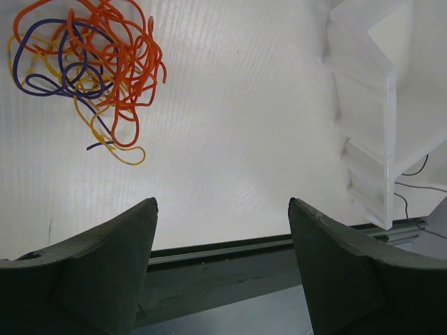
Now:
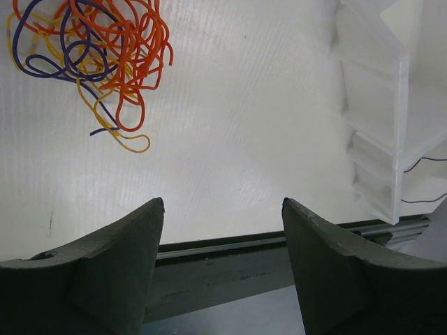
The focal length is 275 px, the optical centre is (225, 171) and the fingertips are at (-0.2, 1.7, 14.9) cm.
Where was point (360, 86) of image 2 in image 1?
[351, 97]
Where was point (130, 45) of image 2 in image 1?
[125, 65]
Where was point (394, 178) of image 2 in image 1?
[385, 185]
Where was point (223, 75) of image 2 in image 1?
[217, 88]
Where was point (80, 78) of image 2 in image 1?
[77, 96]
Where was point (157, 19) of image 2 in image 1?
[150, 43]
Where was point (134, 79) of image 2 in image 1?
[129, 96]
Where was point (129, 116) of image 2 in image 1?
[124, 130]
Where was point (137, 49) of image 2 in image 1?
[132, 68]
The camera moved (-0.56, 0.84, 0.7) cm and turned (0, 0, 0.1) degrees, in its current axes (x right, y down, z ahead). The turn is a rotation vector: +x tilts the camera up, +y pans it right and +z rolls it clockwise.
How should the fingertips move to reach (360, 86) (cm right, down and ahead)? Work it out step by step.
In image 1: (351, 97)
Lens distortion: small
With the camera's turn undone = (351, 97) rotated by (0, 0, -0.1) degrees = (351, 97)
Disparity in y = 97 - 86 = 11 px
Pixels from centre = 97 - 171 = -74 px
Depth = (focal length × move down - pixels from centre × move ahead) / disparity = (275 × 0.84 - (-74) × 0.7) / 11 = (231 - (-51.8)) / 11 = 282.8 / 11 = 25.7 cm
Right of the camera = (x - centre x) × depth / focal length = (360 - 225) × 25.7 / 275 = 12.6 cm
Down from the camera = (y - centre y) × depth / focal length = (86 - 171) × 25.7 / 275 = -7.9 cm
Offset = (right, down, depth) - fingertips = (12.6, -7.9, 25.7) - (-0.2, 1.7, 14.9) = (12.8, -9.6, 10.8) cm
Between the fingers? no
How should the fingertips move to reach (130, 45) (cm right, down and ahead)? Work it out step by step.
In image 1: (125, 65)
Lens distortion: small
With the camera's turn undone = (125, 65) rotated by (0, 0, -0.1) degrees = (125, 65)
Disparity in y = 65 - 45 = 20 px
Pixels from centre = 65 - 171 = -106 px
Depth = (focal length × move down - pixels from centre × move ahead) / disparity = (275 × 0.84 - (-106) × 0.7) / 20 = (231 - (-74.2)) / 20 = 305.2 / 20 = 15.3 cm
Right of the camera = (x - centre x) × depth / focal length = (130 - 225) × 15.3 / 275 = -5.3 cm
Down from the camera = (y - centre y) × depth / focal length = (45 - 171) × 15.3 / 275 = -7.0 cm
Offset = (right, down, depth) - fingertips = (-5.3, -7.0, 15.3) - (-0.2, 1.7, 14.9) = (-5.1, -8.7, 0.4) cm
Between the fingers? no
